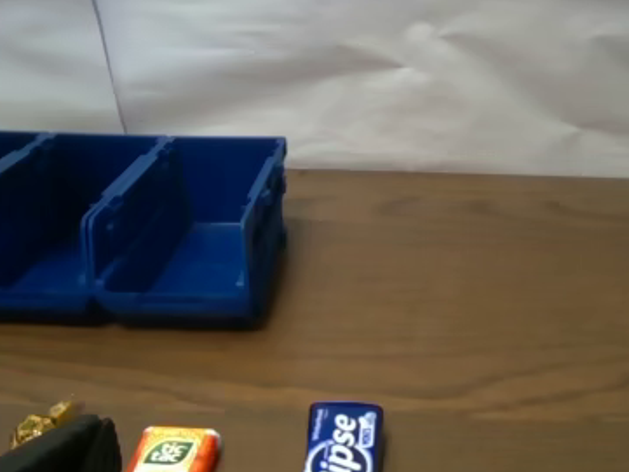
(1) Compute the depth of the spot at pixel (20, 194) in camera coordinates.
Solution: 45.2 centimeters.
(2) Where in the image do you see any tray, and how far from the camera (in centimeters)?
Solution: (190, 249), 47.8 centimeters
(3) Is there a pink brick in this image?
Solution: No.
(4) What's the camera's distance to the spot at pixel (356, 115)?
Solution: 57.7 centimeters.
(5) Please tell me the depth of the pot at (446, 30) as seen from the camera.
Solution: I can't find the pot in this picture.
